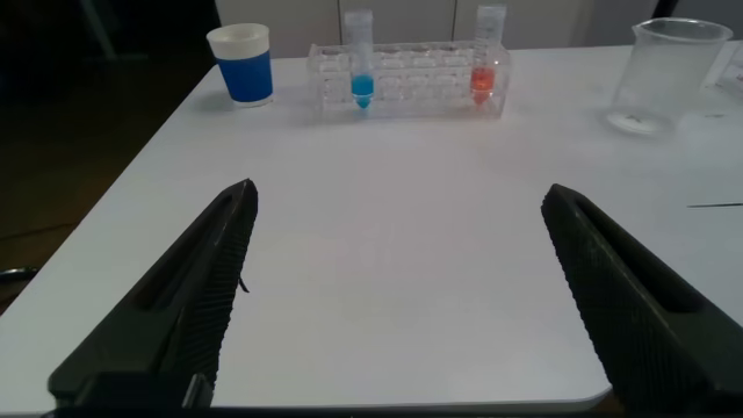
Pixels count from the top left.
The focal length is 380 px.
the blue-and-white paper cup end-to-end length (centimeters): 10
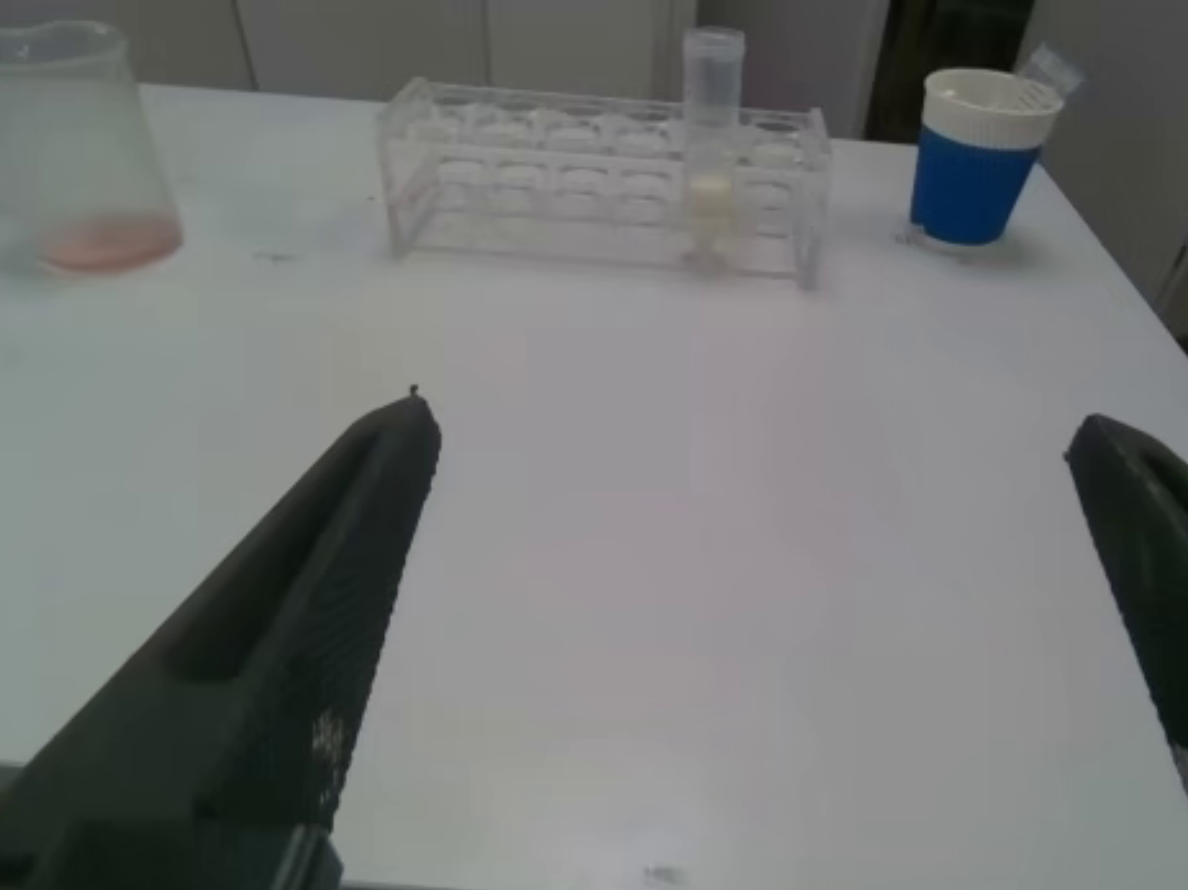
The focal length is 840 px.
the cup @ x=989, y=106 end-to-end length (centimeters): 10
